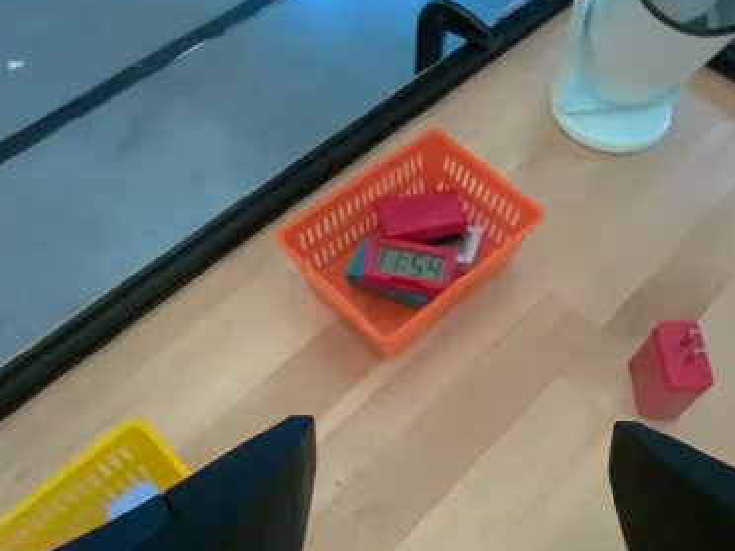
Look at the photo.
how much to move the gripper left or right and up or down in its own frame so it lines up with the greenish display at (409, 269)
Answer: left by 0.5 cm / down by 5.4 cm
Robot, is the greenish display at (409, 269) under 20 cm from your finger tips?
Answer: no
